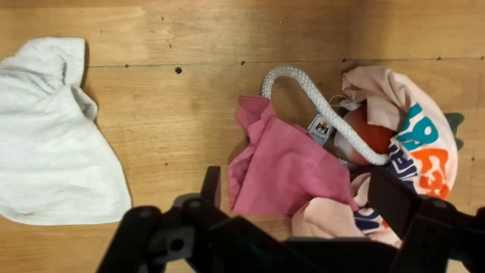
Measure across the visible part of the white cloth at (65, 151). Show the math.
Physical size ~ 25.4 cm
Opposite edges: (65, 38), (65, 224)
Apparent size = 224 - 38 = 186 px
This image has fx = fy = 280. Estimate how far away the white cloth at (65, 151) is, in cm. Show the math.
Depth = focal length * physical size / apparent size = 280 * 25.4 / 186 = 38.2 cm
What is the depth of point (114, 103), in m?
0.39
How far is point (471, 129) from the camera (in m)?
0.43
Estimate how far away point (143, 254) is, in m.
0.09
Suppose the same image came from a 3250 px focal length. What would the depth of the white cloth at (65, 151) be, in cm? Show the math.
Depth = focal length * physical size / apparent size = 3250 * 25.4 / 186 = 443.8 cm
